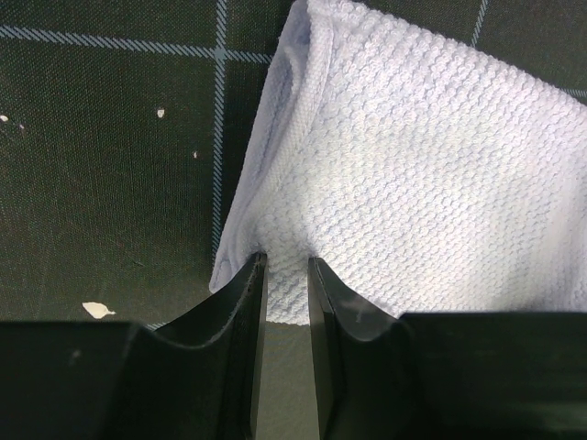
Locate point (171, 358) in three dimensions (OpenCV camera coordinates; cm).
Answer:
(-1.5, 1.6, 4.3)

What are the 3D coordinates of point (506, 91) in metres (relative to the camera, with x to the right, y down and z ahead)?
(0.091, -0.056, 0.152)

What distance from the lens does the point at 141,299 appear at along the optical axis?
14.5cm

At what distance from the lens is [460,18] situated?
14.3cm

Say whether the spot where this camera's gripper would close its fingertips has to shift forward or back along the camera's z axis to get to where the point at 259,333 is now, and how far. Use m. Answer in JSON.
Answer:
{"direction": "back", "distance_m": 0.035}

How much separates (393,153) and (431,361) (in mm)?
126

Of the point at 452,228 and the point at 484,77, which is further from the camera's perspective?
the point at 452,228

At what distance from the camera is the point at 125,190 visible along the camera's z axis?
0.126 meters

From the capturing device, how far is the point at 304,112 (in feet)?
0.423

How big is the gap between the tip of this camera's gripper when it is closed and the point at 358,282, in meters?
0.038

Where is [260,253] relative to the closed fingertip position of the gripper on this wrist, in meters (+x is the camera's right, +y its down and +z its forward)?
(-0.011, -0.005, -0.003)

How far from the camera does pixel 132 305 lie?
0.145 m

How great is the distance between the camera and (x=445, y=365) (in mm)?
32

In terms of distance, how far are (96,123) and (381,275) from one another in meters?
0.130

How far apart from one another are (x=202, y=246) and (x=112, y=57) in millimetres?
72

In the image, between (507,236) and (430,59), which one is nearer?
(430,59)

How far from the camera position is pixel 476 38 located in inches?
5.84

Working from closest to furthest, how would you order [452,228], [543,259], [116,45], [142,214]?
[116,45] → [142,214] → [452,228] → [543,259]

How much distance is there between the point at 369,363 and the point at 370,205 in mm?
111

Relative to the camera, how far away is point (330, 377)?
71 millimetres

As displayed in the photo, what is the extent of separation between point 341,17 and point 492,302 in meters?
0.172

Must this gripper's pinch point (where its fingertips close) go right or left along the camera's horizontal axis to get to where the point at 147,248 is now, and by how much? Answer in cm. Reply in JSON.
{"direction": "left", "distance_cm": 5.3}

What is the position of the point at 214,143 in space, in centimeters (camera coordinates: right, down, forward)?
(-2.9, -2.8, 13.0)

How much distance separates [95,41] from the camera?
0.350ft

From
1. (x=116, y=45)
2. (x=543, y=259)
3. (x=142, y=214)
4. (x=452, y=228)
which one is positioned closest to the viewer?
(x=116, y=45)

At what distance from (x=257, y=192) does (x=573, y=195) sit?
175 mm
